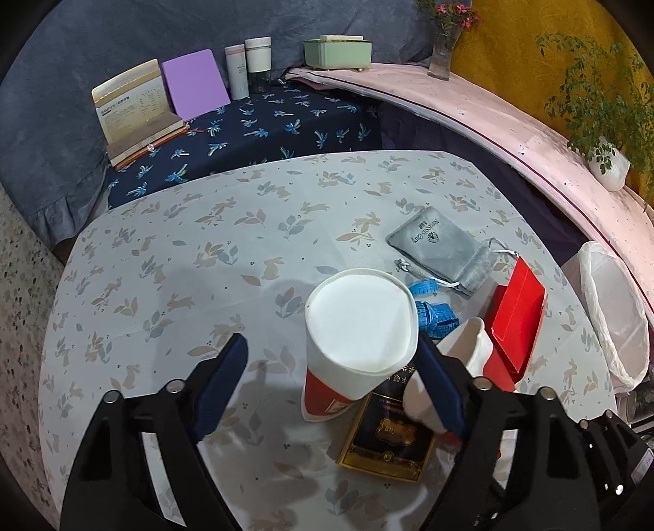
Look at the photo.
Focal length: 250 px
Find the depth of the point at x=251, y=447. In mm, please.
Around 128 mm.
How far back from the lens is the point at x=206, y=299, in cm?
Around 19.6 cm.
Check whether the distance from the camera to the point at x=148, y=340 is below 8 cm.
No.
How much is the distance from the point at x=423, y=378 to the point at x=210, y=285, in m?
Around 0.185 m.
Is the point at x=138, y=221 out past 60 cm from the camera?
No.
